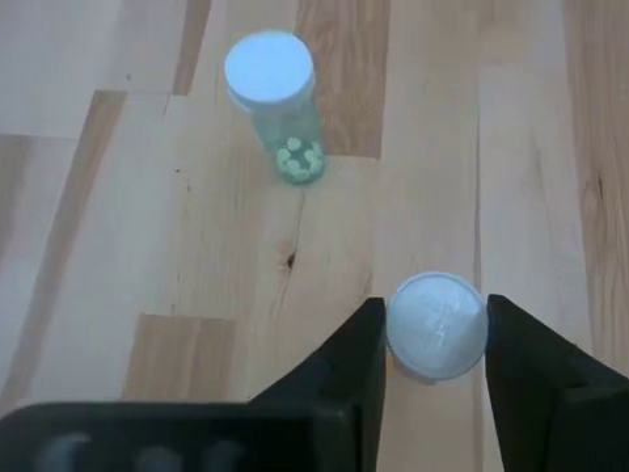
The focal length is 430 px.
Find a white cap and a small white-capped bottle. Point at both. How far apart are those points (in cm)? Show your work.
White cap: at (438, 321), depth ≈ 10.0 cm
Small white-capped bottle: at (269, 67), depth ≈ 12.6 cm
Gap across the image ≈ 8.4 cm
Depth gap = 12.6 - 10.0 = 2.6 cm
Total distance = sqrt(gap across the image^2 + depth gap^2) = sqrt(8.4^2 + 2.6^2) = 8.8 cm
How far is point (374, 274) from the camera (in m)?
0.170
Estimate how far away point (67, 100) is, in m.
0.193
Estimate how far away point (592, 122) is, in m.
0.194
